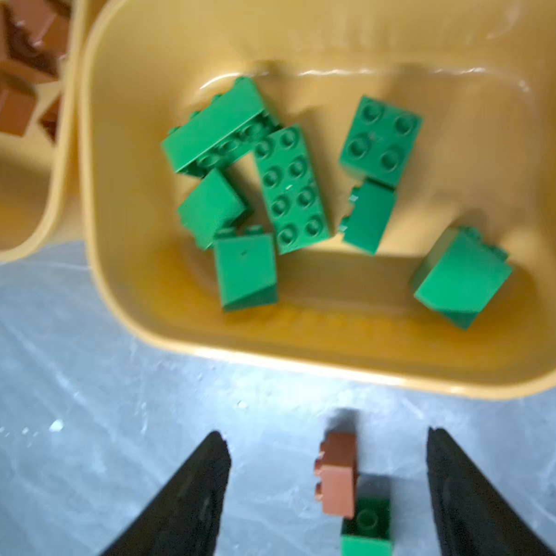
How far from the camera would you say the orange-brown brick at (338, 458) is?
Approximately 192 mm.
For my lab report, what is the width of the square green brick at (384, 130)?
Approximately 30 mm.
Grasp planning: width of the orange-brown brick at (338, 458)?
Approximately 25 mm.
